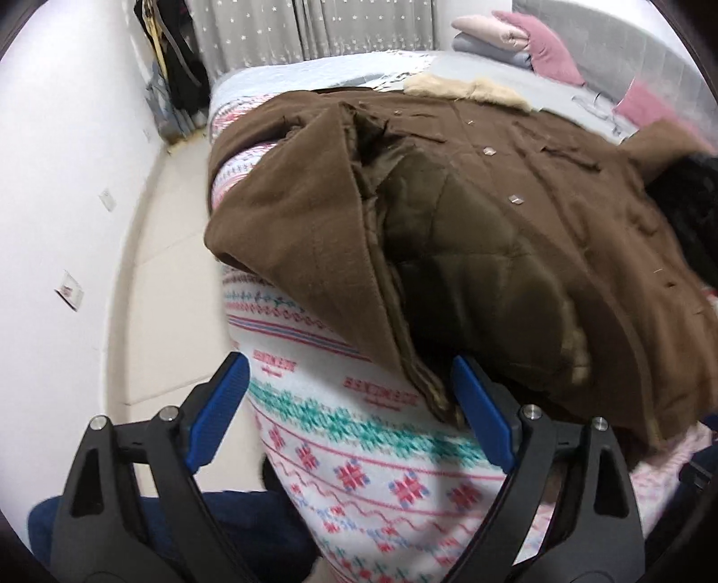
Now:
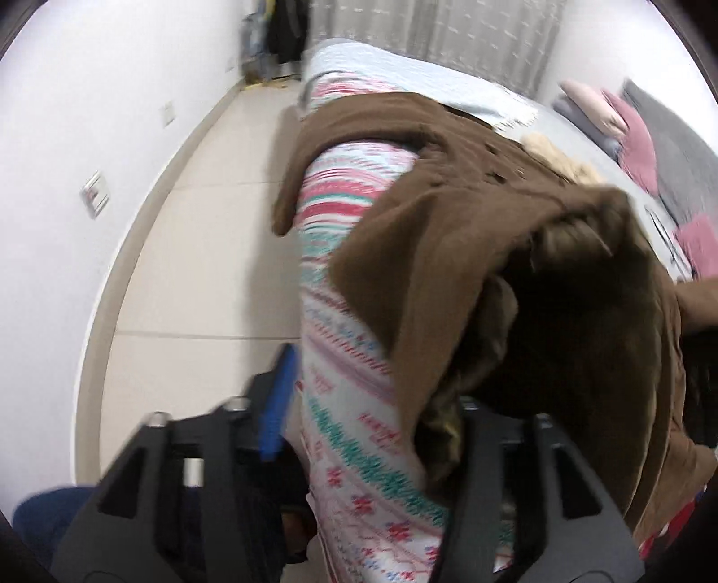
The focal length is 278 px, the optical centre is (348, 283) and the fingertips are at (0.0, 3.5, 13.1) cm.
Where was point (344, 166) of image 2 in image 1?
[230, 177]
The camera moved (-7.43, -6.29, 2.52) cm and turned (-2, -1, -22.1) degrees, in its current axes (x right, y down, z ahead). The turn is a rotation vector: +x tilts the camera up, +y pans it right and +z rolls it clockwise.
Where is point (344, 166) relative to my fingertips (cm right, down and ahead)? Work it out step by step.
Same point in image 1: (230, 177)
Lens distortion: too large to triangulate
Estimated depth ≈ 26.6 cm
Right of the camera ≈ -0.4 cm
Down from the camera ≈ -12.0 cm
Offset = (right, down, depth) − fingertips = (-0.4, -12.0, 26.6) − (0.0, 3.5, 13.1) = (-0.4, -15.5, 13.5) cm
Between the fingers? no
